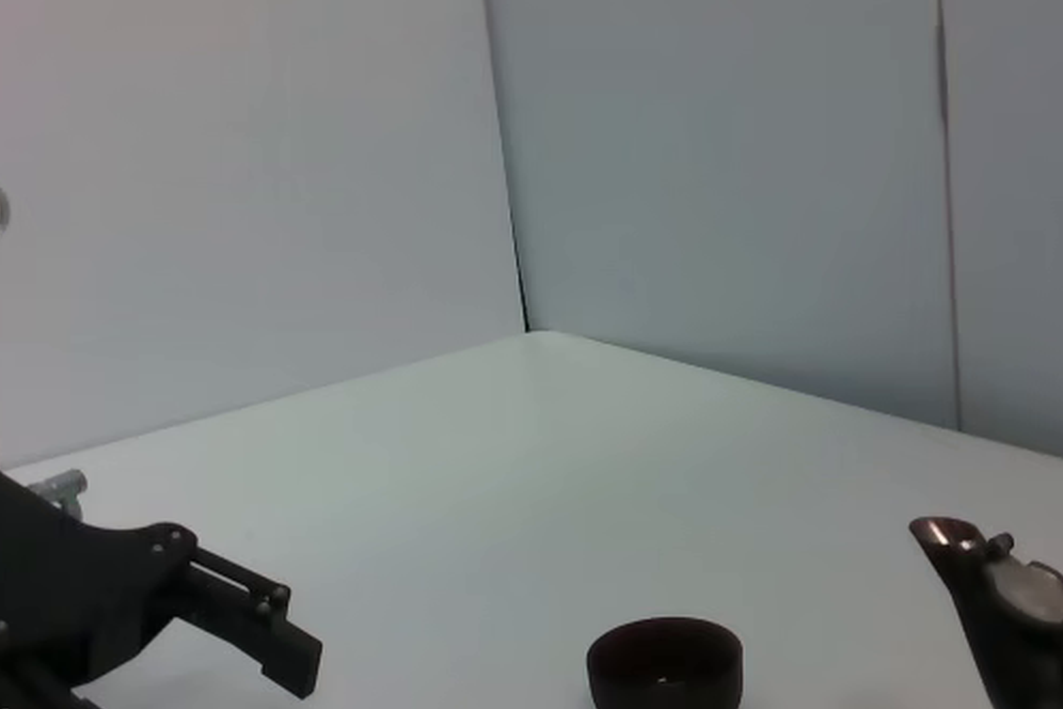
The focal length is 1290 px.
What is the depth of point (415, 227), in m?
0.961
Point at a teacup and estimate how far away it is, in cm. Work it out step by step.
Pixel: (667, 686)
Edges: (590, 687), (741, 687)
Span in pixels = 741 - 590 = 151 px
Actual span ≈ 4.8 cm
Distance = focal length * actual span / span in pixels = 1290 * 4.8 / 151 = 41.0 cm
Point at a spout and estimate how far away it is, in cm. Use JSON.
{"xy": [982, 577], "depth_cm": 33.9}
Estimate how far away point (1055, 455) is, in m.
0.636
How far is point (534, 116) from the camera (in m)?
0.949
